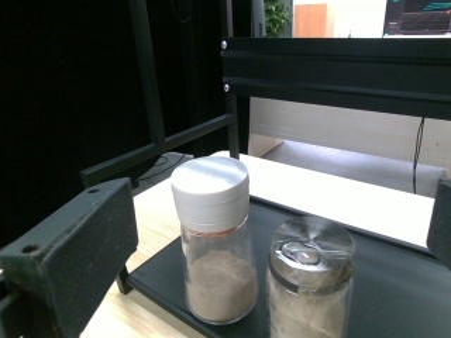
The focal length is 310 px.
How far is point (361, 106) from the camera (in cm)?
31.6
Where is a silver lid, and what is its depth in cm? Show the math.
Location: (312, 245)
Edges: (309, 290), (314, 217)
Apparent size = √((314 − 309)² + (290 − 217)²) = 73 px
Actual size ≈ 5.3 cm
Depth = focal length × actual size / apparent size = 310 × 5.3 / 73 = 22.5 cm
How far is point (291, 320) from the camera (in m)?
0.226
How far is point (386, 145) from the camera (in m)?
1.551
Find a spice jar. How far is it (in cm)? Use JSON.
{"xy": [210, 179], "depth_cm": 23.3}
